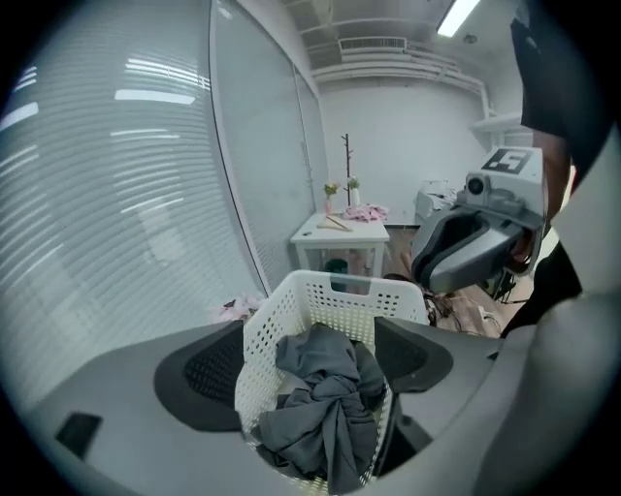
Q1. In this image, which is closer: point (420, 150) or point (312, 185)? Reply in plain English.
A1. Of point (420, 150) and point (312, 185), the camera is closer to point (312, 185).

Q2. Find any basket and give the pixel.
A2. (334, 296)

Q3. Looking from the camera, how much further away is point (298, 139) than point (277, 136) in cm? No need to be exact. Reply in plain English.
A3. Along the optical axis, point (298, 139) is offset behind point (277, 136) by 29 centimetres.

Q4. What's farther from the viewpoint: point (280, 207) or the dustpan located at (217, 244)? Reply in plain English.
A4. I can't see the dustpan here.

